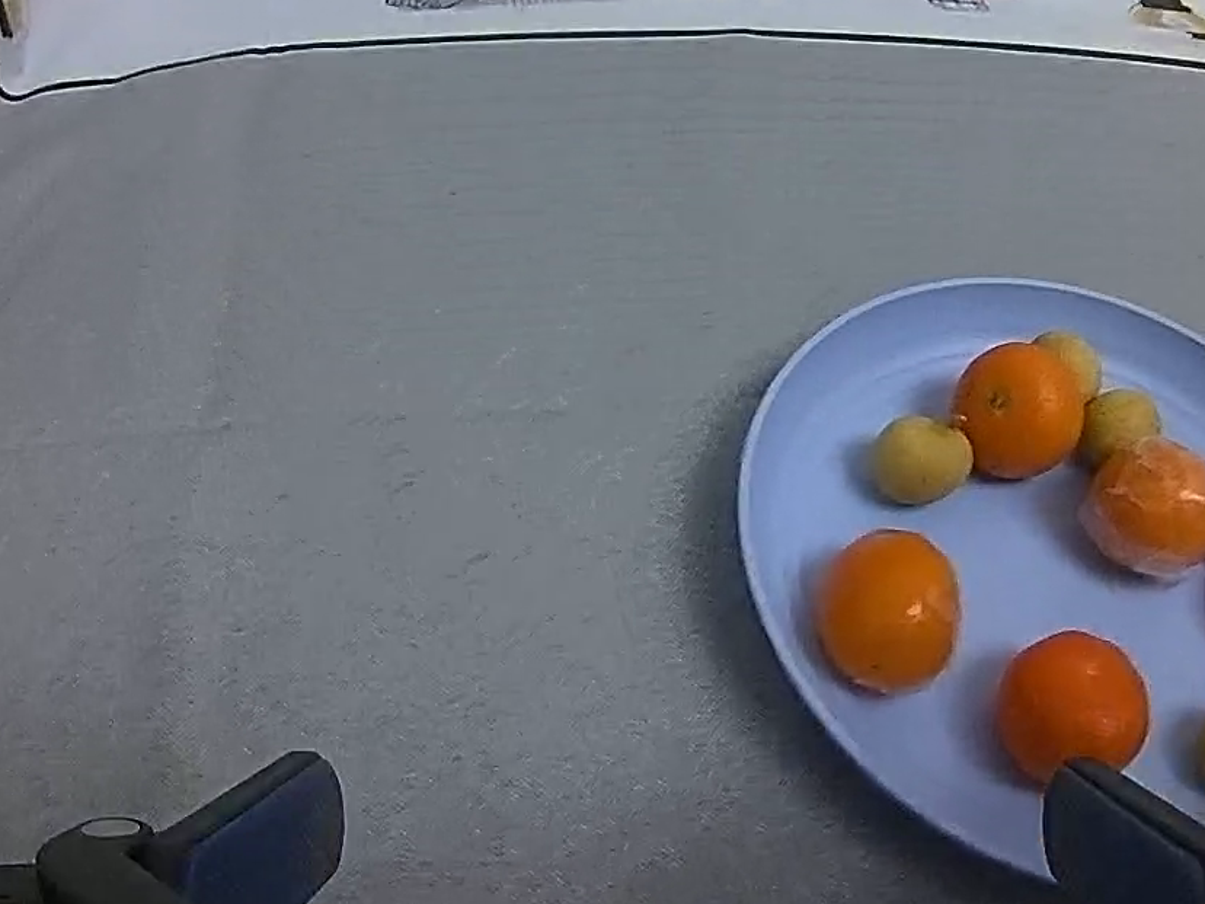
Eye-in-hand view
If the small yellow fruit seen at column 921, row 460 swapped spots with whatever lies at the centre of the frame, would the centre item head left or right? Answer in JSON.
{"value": "right"}
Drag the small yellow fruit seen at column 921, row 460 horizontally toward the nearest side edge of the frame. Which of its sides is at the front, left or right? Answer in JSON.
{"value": "right"}
